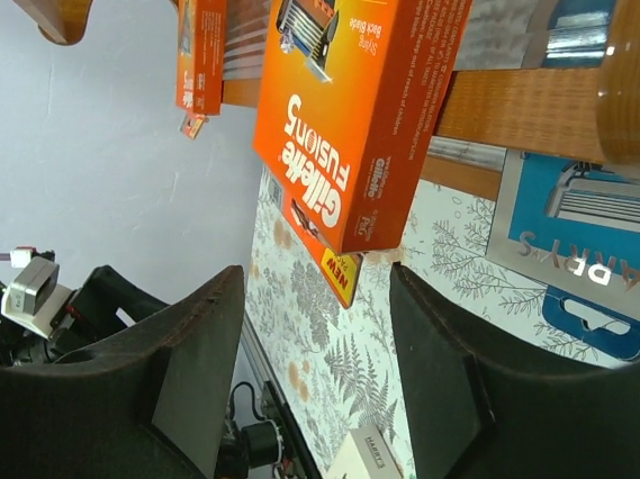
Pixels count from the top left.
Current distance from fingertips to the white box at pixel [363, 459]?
Approx. 34.8 centimeters
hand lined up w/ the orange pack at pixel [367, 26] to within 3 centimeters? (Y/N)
N
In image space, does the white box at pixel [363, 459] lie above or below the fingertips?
Below
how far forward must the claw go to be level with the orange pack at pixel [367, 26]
Approx. 3.8 centimeters
